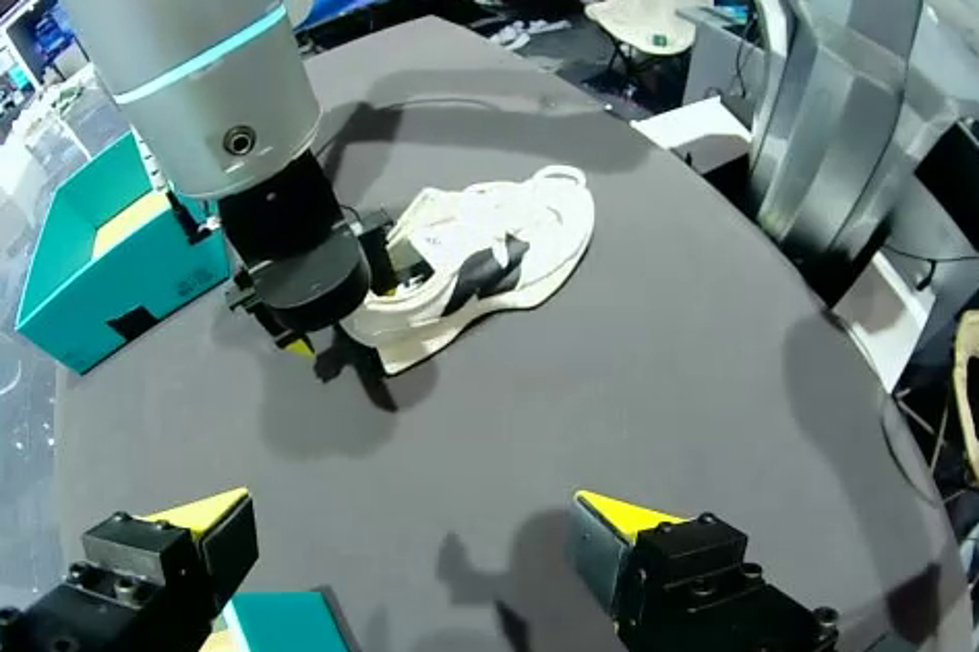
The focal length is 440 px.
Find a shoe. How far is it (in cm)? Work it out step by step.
Pixel: (495, 245)
Endpoints: (434, 189), (492, 310)
Apparent size = √((492 - 434)² + (310 - 189)²) = 134 px
Actual size ≈ 12.6 cm
Depth = focal length · actual size / apparent size = 440 · 12.6 / 134 = 41.4 cm
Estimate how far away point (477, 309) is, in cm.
41.7
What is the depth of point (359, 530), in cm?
34.9
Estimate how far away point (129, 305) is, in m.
0.463
